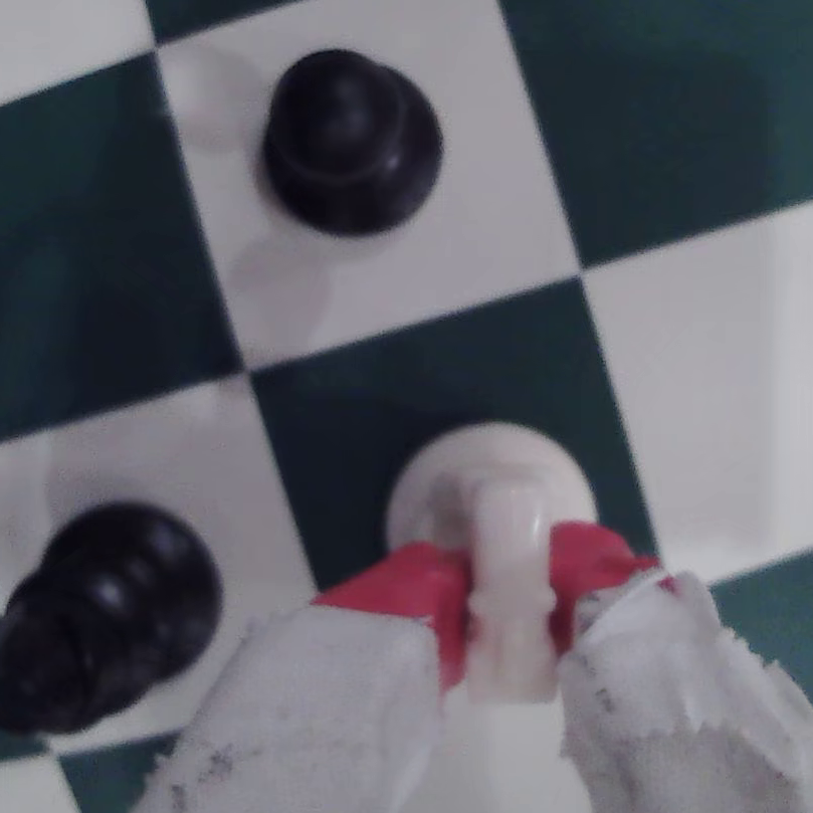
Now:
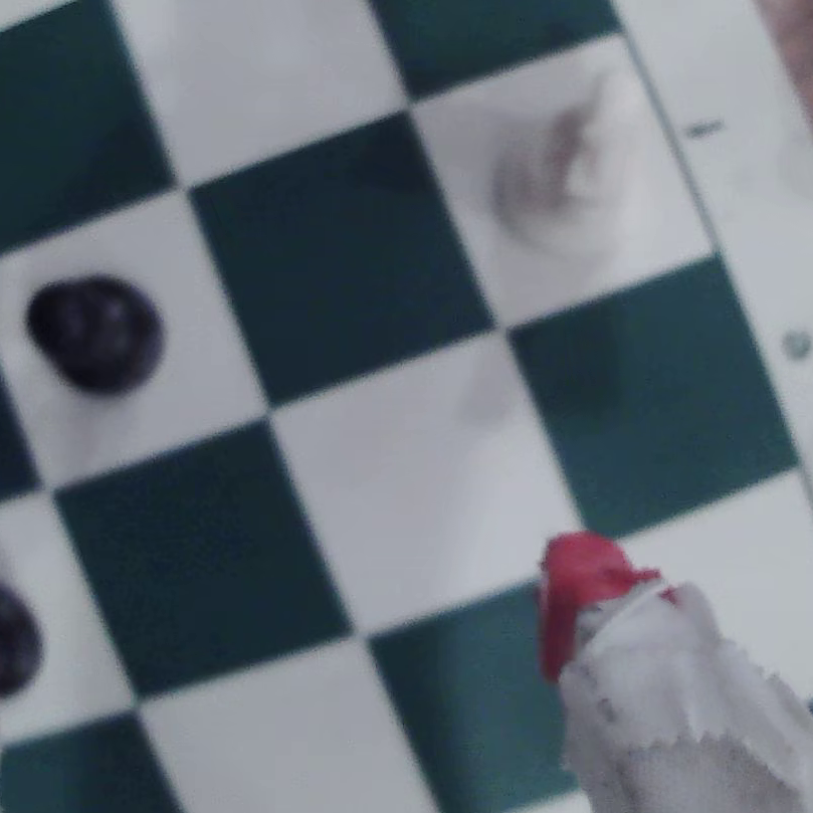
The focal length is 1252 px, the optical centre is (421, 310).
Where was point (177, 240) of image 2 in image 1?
[469, 20]
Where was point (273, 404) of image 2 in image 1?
[588, 260]
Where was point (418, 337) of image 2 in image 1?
[787, 182]
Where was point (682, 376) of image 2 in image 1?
out of view
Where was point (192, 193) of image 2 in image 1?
out of view
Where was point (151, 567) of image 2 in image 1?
[396, 483]
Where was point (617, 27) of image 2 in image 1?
out of view
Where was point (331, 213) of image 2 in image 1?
[678, 5]
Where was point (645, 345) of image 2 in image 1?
out of view
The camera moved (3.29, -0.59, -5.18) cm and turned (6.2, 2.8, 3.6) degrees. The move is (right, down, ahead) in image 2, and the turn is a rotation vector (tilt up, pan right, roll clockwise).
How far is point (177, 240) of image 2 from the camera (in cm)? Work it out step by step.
Same point in image 1: (469, 20)
Lens distortion: small
Corrected for the turn = (469, 20) rotated by (-6.2, -2.8, -3.6) degrees = (394, 159)
Disparity in x = 394 - 177 = 217 px
Pixels from centre = 394 - 421 = -27 px
Depth = (focal length * move right - pixels from centre * move ahead) / disparity = (1252 * 3.29 - (-27) * (-5.18)) / 217 = (4119.08 - 139.86) / 217 = 3979.22 / 217 = 18.3 cm
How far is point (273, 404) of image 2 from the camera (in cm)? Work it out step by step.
Same point in image 1: (588, 260)
Lens distortion: small
Corrected for the turn = (588, 260) rotated by (-6.2, -2.8, -3.6) degrees = (527, 387)
Disparity in x = 527 - 273 = 254 px
Pixels from centre = 527 - 421 = 106 px
Depth = (focal length * move right - pixels from centre * move ahead) / disparity = (1252 * 3.29 - 106 * (-5.18)) / 254 = (4119.08 - (-549.08)) / 254 = 4668.16 / 254 = 18.4 cm
